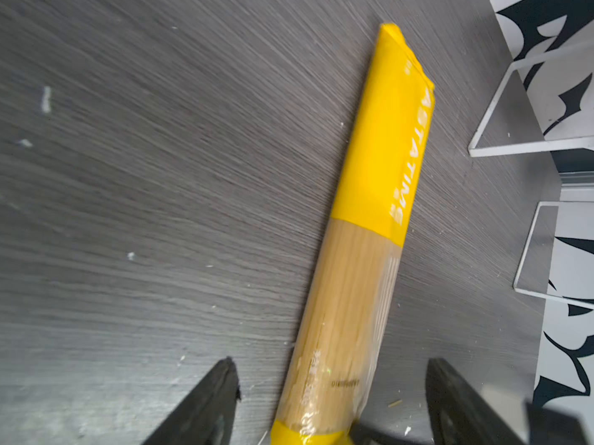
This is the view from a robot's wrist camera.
Q: You're looking through the wrist camera. How would you move to aim straight at the barcoded yellow-ended spaghetti packet located at (374, 201)? Roughly is fine.
A: right by 35 mm, up by 5 mm
Q: Work out how far the barcoded yellow-ended spaghetti packet located at (374, 201) is from the camera's viewpoint. Roughly is fine.
A: 205 mm
